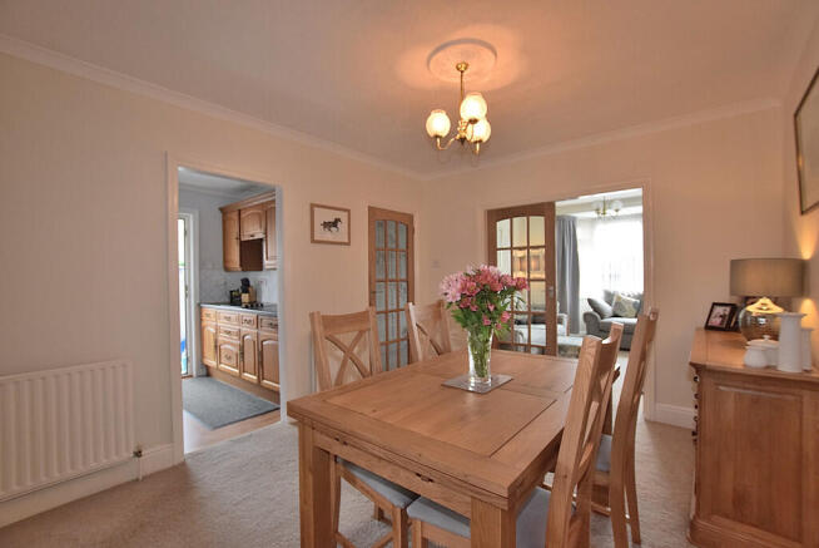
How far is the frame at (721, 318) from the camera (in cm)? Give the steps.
Endpoints: (704, 322), (737, 321)
True size: about 22.6 cm
Size in pixels = sqrt((737 - 704)^2 + (322 - 321)^2) = 33 px
Focal length: about 340 px
Distance = focal length * true size / size in pixels = 340 * 22.6 / 33 = 232.8 cm
